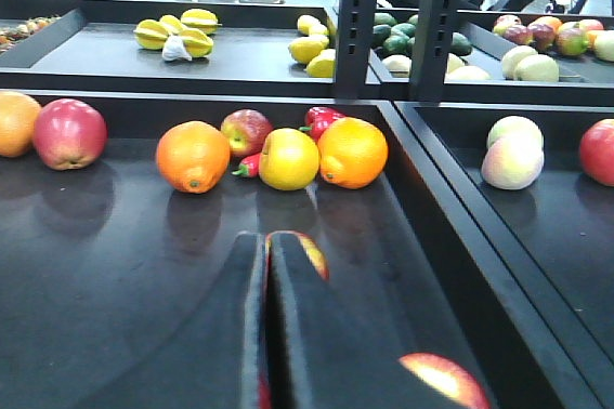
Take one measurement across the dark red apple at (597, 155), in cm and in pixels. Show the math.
True span ≈ 8.4 cm
Opposite edges: (597, 122), (597, 181)
Span in pixels = 181 − 122 = 59 px
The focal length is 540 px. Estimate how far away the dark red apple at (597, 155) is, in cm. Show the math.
Distance from the camera = focal length × true span ÷ span in pixels = 540 × 8.4 ÷ 59 = 76.9 cm
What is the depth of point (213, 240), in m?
0.608
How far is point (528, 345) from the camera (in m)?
0.385
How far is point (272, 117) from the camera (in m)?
0.856
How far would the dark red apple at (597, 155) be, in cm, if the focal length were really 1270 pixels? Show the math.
Distance from the camera = focal length × true span ÷ span in pixels = 1270 × 8.4 ÷ 59 = 180.8 cm
